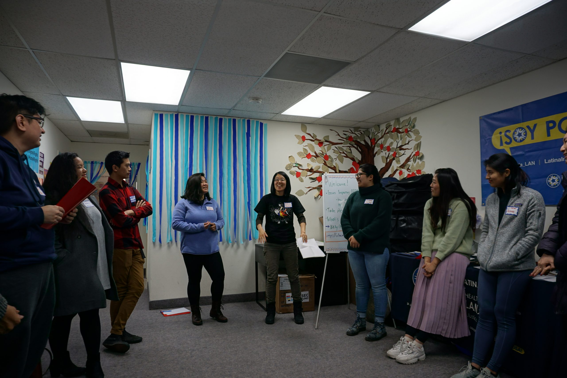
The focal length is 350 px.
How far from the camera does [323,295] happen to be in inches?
165

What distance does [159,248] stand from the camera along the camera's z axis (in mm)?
4254

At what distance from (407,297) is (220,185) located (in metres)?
2.61

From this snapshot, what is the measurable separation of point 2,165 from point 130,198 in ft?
5.40

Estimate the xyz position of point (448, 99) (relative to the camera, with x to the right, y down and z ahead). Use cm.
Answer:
(184, -100, 387)

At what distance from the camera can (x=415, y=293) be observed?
2.74 meters

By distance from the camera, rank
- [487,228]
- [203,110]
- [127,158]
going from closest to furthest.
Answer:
[487,228] → [127,158] → [203,110]

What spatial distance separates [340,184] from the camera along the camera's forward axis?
3715 millimetres

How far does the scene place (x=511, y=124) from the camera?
3.19 m

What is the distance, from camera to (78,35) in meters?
2.40

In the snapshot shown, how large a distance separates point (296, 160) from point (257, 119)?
0.78 meters

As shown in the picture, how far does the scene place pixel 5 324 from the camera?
1.17m

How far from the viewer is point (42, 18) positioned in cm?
219

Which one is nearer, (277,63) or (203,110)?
(277,63)

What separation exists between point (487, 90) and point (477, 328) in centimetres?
235

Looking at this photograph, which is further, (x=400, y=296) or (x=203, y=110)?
(x=203, y=110)

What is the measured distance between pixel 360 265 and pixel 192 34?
2.38m

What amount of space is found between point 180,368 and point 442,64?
3.17 meters

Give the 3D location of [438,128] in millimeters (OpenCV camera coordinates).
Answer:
(1792, -692, 4000)

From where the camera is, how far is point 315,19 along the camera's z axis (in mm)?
2250

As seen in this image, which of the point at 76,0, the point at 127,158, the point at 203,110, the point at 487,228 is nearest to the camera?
the point at 76,0

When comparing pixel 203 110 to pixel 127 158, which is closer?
pixel 127 158

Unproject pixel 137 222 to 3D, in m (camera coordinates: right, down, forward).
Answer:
(-1.22, 0.28, 2.89)
